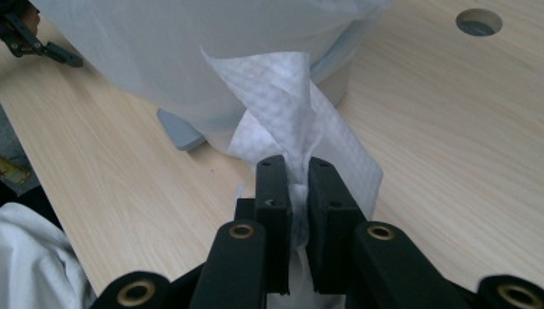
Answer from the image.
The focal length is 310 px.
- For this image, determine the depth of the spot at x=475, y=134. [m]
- roughly 0.312 meters
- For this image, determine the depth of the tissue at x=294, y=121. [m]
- roughly 0.114 meters
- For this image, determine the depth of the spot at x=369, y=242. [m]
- roughly 0.066 meters
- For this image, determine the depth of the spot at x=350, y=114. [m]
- roughly 0.343 meters
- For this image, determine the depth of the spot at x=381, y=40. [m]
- roughly 0.389 meters
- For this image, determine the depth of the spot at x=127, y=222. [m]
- roughly 0.318 meters
